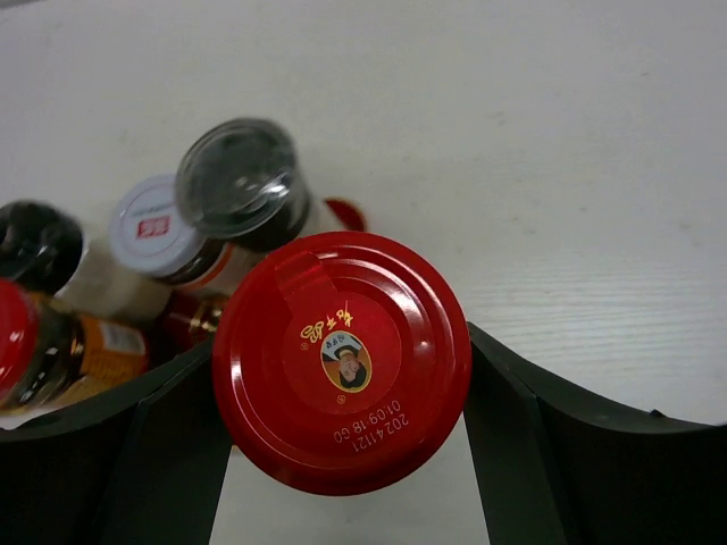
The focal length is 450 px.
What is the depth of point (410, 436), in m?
0.100
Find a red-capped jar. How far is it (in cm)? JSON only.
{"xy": [342, 366], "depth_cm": 10.7}
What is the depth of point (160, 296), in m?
0.334
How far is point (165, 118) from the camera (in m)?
0.411
